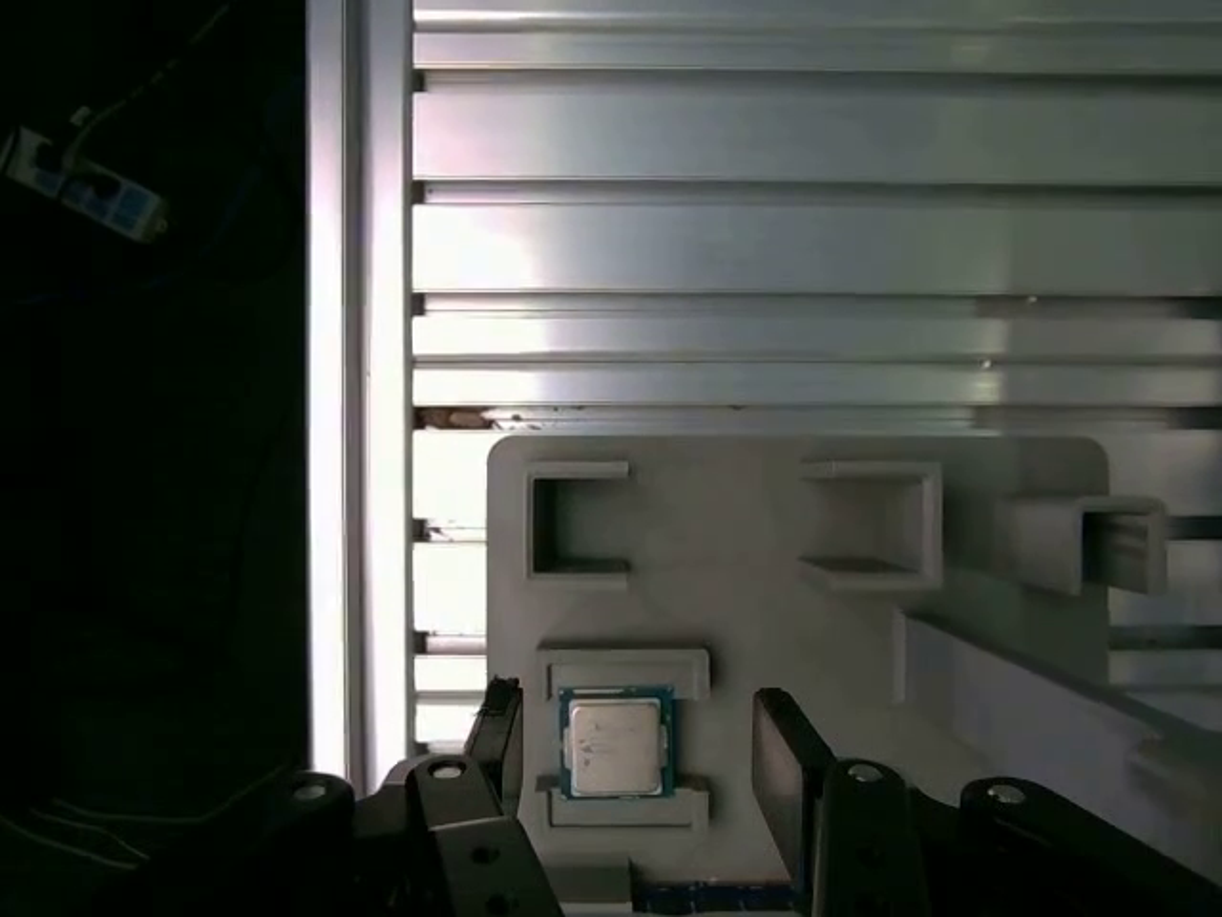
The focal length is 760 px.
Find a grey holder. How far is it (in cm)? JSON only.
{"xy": [1058, 543], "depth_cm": 23.0}
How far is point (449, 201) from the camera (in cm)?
26.9
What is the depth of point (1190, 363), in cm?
26.9
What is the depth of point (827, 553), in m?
0.262
